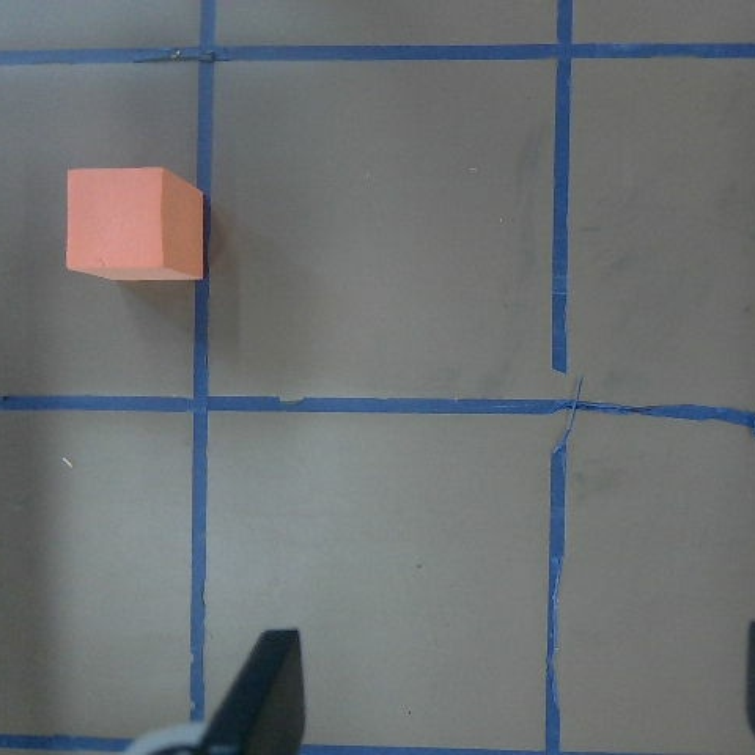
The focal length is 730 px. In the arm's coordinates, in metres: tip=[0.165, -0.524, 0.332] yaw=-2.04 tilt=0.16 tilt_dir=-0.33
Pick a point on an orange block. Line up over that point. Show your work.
Orange block: pixel (136, 219)
Spot straight below the gripper: (500, 493)
Error right in the image ≈ -0.212 m
Error up in the image ≈ 0.172 m
Image right, in the arm's axes = (cos(yaw), sin(yaw)) = (cos(-2.04), sin(-2.04)) = (-0.452, -0.892)
Image up, in the arm's axes = (-sin(yaw), cos(yaw)) = (0.892, -0.452)
Move = error right * image right + error up * image up = -0.212 * (-0.452, -0.892) + 0.172 * (0.892, -0.452) = (0.249, 0.111) m
Goal = tip + move = (0.165, -0.524) + (0.249, 0.111) = (0.414, -0.413) m
Distance to move = sqrt(0.249^2 + 0.111^2) = 0.273 m
Lined up before moving (within 0.02 m)? 0.273 >= 0.02, so no
